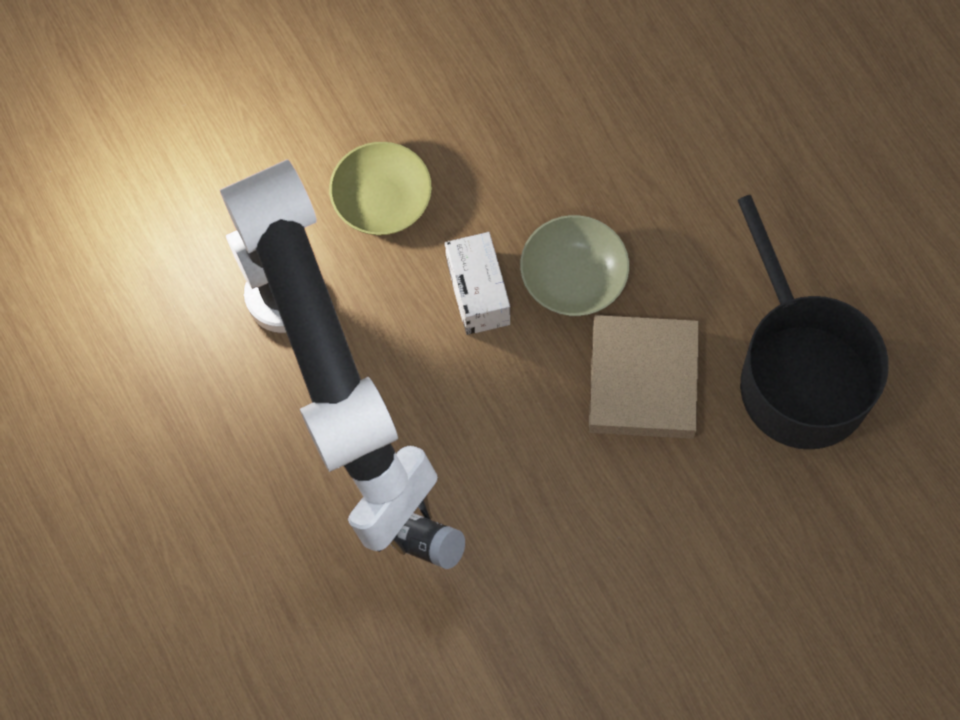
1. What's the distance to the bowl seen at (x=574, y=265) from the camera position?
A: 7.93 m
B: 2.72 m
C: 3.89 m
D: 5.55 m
B
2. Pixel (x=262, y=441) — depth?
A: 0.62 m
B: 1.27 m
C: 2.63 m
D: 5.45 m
C
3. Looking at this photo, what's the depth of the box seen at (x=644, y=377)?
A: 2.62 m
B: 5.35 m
A
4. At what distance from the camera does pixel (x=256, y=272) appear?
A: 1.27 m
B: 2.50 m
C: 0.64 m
B
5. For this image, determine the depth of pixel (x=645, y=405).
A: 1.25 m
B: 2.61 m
B
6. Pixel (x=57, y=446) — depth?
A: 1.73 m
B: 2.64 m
B
